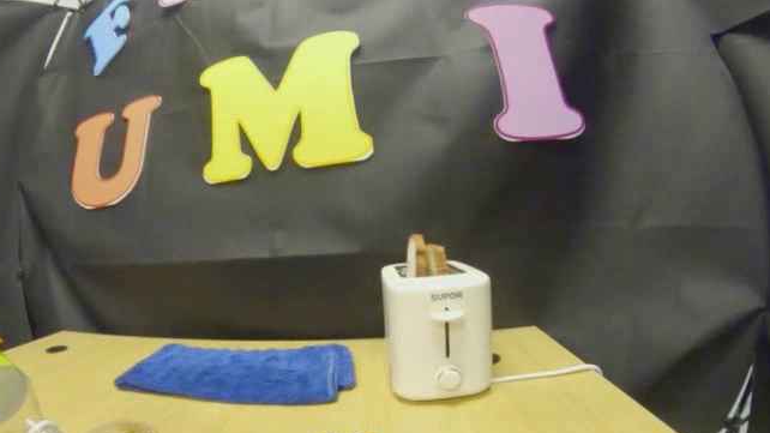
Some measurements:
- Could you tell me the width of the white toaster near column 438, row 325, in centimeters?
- 12.3 cm
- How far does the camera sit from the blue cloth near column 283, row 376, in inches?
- 20.3 in
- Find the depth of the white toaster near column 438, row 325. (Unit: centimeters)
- 41.3 cm
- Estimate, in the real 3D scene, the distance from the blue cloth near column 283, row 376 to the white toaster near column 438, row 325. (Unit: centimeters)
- 24.0 cm
